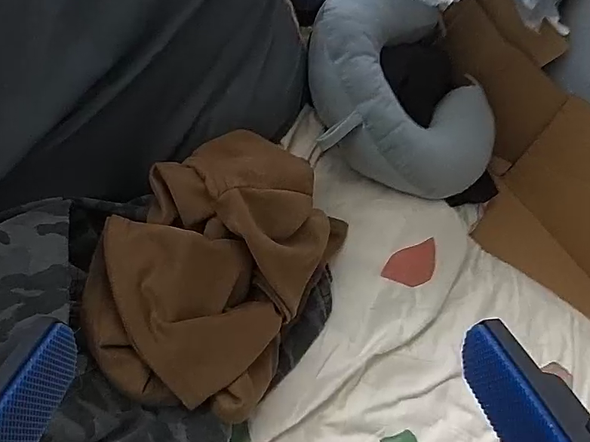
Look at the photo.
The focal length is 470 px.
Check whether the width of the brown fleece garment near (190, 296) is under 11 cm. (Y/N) N
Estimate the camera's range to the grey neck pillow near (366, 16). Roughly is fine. around 51 cm
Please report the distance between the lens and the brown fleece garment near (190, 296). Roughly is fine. around 36 cm
